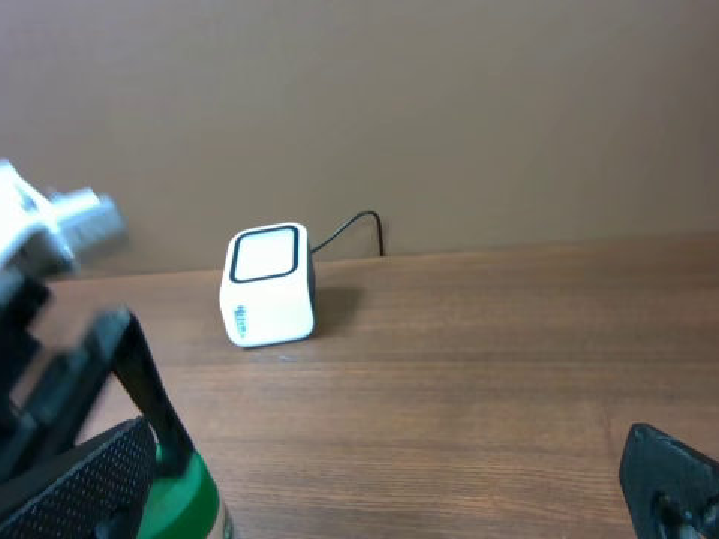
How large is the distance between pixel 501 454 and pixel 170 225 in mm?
556

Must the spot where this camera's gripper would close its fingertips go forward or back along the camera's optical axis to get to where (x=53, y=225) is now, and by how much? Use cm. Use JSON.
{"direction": "forward", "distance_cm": 11.3}

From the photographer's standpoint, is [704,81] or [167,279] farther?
[167,279]

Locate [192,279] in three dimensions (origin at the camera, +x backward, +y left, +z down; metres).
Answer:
(-0.696, 0.233, 0.014)

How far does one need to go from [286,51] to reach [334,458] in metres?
0.44

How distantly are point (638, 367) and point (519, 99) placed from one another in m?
0.31

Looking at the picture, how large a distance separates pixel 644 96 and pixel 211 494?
0.54 m

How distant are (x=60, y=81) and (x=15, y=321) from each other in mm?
586

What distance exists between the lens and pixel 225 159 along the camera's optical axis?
632mm

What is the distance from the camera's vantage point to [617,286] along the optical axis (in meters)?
0.47

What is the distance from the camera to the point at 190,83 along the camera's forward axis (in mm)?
592

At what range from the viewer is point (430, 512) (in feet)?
0.95

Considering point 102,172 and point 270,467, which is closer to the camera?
point 270,467

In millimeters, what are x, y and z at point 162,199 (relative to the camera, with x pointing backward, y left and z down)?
(-681, 269, -96)

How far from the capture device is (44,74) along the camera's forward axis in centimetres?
62.9

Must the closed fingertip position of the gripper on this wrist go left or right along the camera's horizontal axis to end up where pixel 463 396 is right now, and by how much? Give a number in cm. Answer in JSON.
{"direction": "right", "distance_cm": 7.7}

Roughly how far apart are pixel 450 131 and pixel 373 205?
0.13m

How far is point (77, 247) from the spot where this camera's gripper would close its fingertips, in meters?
0.18

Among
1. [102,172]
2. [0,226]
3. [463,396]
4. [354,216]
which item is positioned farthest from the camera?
[102,172]

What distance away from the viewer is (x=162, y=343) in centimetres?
54.4

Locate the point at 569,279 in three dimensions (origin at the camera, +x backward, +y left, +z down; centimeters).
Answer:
(-50.5, -22.5, 1.0)

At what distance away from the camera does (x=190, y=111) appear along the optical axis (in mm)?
610

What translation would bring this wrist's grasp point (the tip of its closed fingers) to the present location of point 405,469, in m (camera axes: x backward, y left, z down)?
(-0.228, -0.025, 0.099)

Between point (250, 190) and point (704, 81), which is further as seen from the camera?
point (250, 190)

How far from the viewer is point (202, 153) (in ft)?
2.08

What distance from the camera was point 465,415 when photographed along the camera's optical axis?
0.36 m

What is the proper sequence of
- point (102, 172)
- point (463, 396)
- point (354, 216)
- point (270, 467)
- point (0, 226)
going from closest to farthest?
point (0, 226)
point (270, 467)
point (463, 396)
point (354, 216)
point (102, 172)
